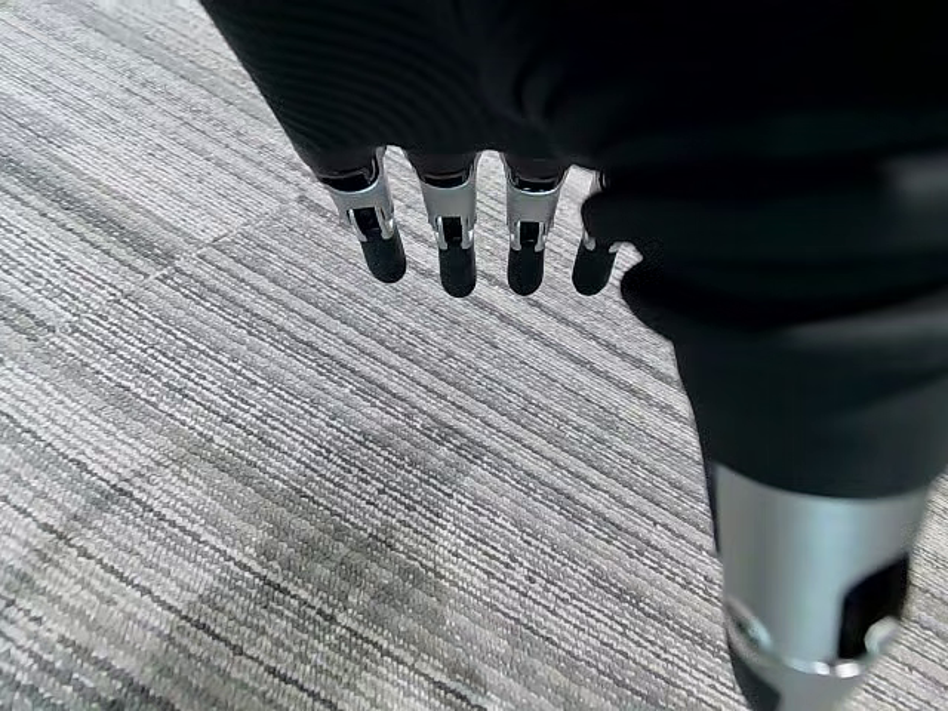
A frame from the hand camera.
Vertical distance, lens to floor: 23.8 cm.
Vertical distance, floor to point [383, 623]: 0.0 cm.
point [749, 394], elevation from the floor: 20.6 cm.
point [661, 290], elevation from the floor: 20.9 cm.
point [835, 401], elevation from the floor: 21.1 cm.
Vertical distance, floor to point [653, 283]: 20.8 cm.
